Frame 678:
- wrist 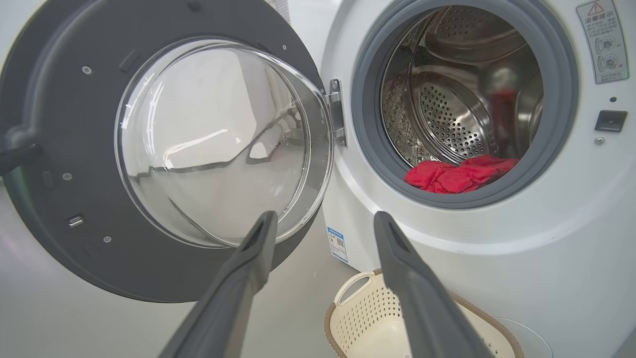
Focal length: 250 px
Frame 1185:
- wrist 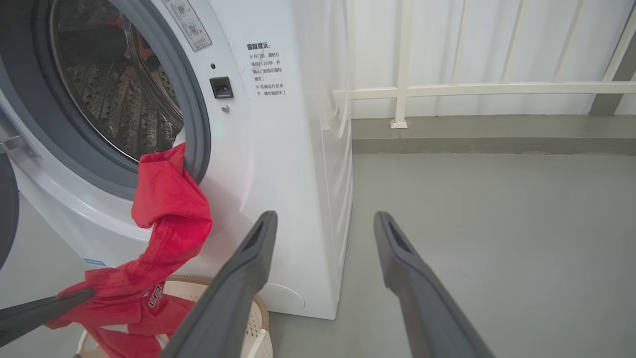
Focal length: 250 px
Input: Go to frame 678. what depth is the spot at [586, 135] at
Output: 26.3 cm.
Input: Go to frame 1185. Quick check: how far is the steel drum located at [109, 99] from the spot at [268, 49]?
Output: 58.5 cm.
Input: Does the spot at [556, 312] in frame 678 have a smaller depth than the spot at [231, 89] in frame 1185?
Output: No.
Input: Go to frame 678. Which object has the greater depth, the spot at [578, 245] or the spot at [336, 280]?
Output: The spot at [336, 280].
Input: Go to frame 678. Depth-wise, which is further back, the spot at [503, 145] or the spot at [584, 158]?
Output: The spot at [503, 145].
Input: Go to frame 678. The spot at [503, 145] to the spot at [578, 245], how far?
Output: 42.1 cm.
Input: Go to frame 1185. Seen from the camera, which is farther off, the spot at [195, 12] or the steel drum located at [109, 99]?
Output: The steel drum located at [109, 99].
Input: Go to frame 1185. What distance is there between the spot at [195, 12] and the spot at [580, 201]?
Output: 107.1 cm.
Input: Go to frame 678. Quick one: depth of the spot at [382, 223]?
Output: 9.2 cm.
